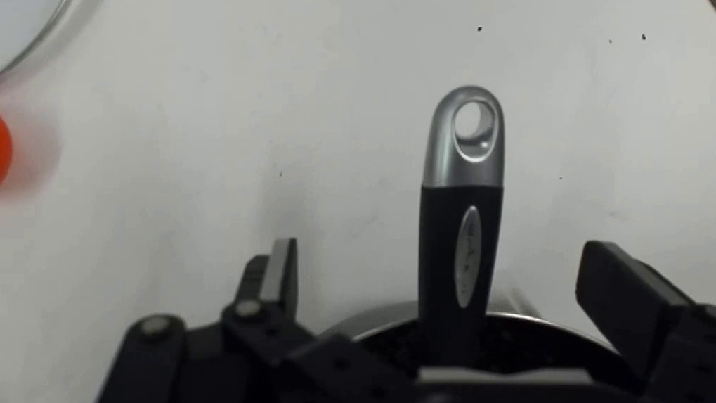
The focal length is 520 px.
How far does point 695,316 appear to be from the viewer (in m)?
0.12

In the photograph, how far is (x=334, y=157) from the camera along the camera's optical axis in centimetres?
33.9

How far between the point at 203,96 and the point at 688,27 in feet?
1.10

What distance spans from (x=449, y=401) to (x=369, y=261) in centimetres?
25.0

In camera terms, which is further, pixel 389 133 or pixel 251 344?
pixel 389 133

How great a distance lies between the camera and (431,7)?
1.167ft

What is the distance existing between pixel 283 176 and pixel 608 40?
241 millimetres

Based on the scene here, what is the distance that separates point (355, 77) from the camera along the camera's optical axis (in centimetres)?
34.6

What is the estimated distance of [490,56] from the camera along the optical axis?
354mm

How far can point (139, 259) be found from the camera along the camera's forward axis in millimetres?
323

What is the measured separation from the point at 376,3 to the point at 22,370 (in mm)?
327

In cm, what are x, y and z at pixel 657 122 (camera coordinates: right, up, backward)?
(20.1, 5.3, -35.6)

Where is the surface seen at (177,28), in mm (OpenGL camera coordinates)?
(-122, 116, -343)

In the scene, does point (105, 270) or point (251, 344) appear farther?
point (105, 270)

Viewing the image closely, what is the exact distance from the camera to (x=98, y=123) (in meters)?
0.33

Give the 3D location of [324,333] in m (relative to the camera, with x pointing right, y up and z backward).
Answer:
(-0.021, -0.083, -0.325)

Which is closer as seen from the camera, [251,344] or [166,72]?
[251,344]

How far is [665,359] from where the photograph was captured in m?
0.10

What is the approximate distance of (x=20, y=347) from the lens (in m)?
0.31

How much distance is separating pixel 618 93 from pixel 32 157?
0.39 metres

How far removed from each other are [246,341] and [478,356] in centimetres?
12.1
